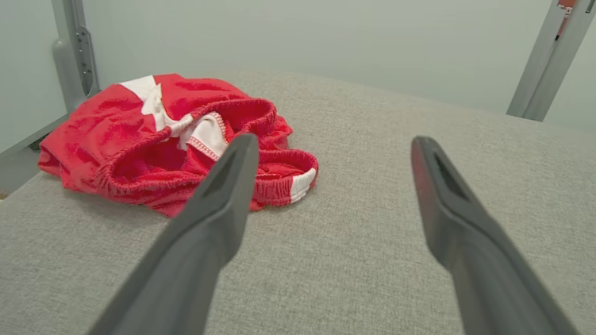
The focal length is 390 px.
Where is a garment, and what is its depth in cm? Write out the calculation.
Location: (171, 145)
Opposite edges: (40, 154), (288, 136)
Span in the image = √((288 − 40)² + (154 − 136)²) = 249 px
Actual span ≈ 19.6 cm
Depth = focal length × actual span / span in the image = 390 × 19.6 / 249 = 30.7 cm
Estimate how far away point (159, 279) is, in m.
0.07
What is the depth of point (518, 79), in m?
0.75
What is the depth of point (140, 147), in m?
0.26
